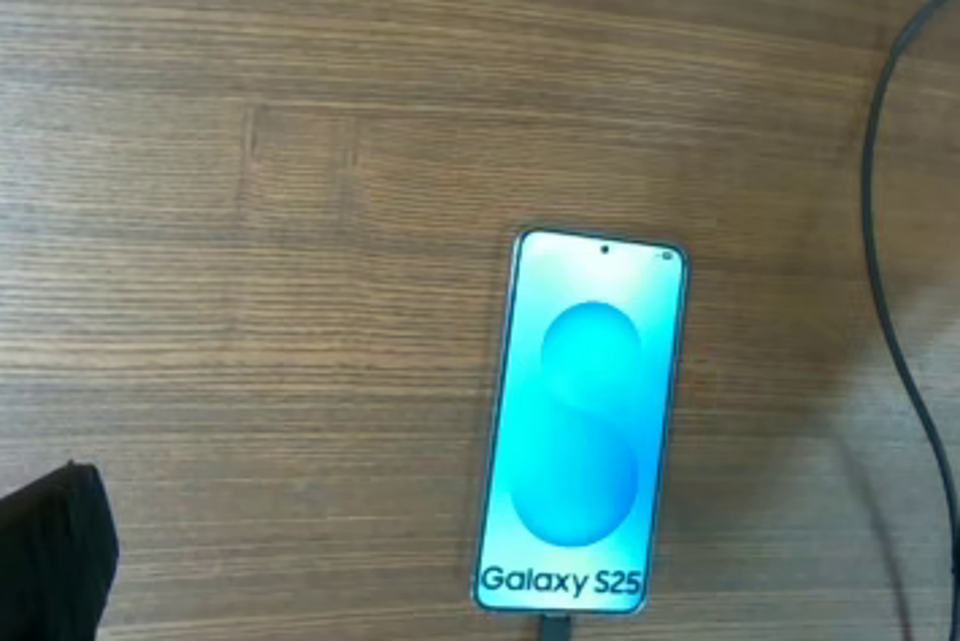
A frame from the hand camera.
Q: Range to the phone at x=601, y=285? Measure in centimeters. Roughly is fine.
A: Roughly 34 cm from the viewpoint.
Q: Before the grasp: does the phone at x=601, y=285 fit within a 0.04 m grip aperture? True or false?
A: false
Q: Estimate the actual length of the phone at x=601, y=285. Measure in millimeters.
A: That's around 144 mm.
